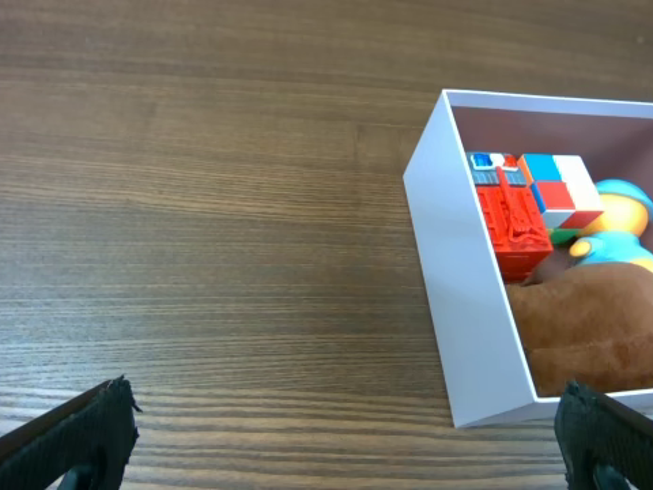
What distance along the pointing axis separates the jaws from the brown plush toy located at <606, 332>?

About 127 mm

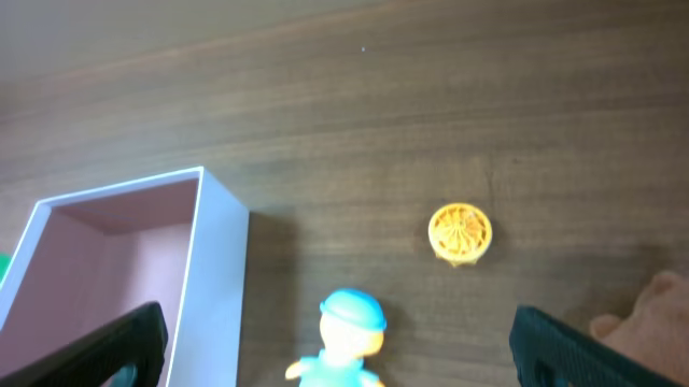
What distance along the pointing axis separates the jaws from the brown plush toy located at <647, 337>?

About 78 mm

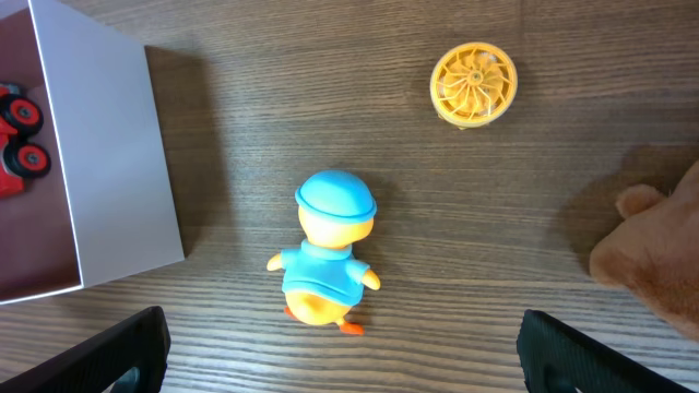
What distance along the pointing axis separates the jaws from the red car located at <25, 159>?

About 221 mm

